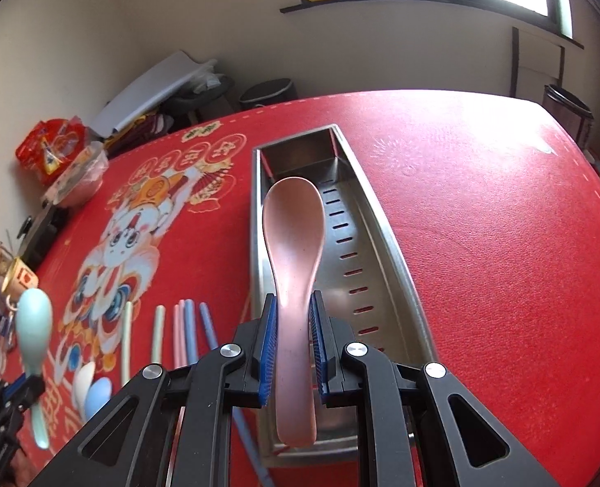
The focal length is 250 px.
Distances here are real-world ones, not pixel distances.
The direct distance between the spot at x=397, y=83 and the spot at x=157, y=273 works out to 115.8 cm.
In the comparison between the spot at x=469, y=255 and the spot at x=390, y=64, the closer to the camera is the spot at x=469, y=255.
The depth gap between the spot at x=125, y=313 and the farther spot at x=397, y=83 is 68.9 cm.
